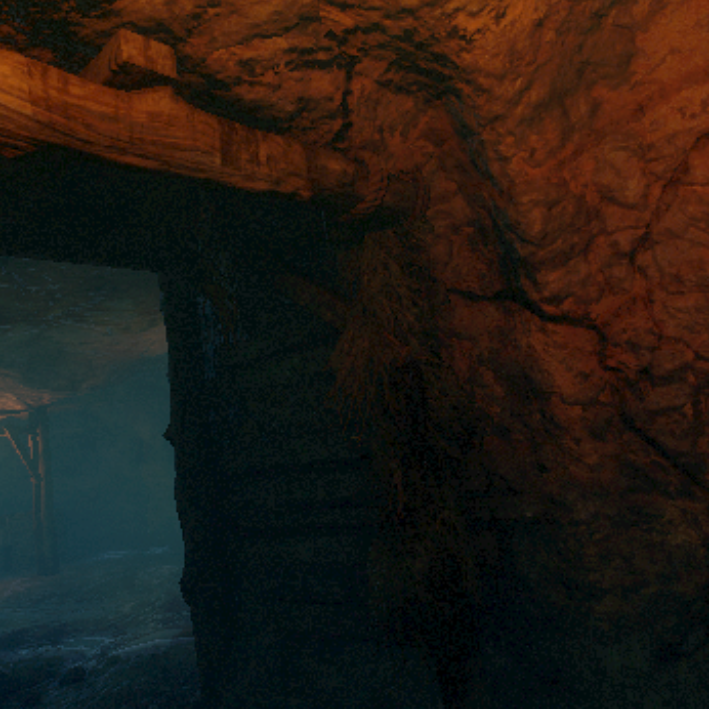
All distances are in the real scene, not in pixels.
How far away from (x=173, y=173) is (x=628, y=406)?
2938mm

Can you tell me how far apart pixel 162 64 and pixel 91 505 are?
24.5 metres

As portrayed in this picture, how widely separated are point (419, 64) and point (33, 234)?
330cm

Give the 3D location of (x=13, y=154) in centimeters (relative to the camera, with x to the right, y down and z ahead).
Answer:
(-144, -84, 267)

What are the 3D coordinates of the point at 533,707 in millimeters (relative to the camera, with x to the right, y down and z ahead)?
(1260, 2505, 4829)

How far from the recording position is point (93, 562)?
19529mm

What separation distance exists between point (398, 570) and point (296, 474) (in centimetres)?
182

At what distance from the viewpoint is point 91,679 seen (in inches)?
298

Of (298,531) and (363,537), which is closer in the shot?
(363,537)

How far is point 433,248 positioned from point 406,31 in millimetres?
1491

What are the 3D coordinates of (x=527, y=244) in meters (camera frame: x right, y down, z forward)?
(1.03, -0.67, 3.98)

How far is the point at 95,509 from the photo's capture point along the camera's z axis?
24.6 m

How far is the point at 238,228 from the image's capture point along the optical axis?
5.84 metres

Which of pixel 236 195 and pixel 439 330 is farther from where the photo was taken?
pixel 236 195

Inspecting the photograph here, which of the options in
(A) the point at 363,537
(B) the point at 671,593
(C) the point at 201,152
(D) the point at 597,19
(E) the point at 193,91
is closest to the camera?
(C) the point at 201,152

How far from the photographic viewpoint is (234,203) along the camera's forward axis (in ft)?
17.8

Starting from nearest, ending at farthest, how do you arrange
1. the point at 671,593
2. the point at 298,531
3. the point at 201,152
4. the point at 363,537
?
the point at 201,152, the point at 671,593, the point at 363,537, the point at 298,531

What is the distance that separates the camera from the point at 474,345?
4579mm

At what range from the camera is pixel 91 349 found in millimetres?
12935

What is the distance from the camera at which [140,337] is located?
12.5 metres

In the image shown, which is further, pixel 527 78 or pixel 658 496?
pixel 658 496

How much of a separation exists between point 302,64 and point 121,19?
3.36ft

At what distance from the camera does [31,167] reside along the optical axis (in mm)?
3617
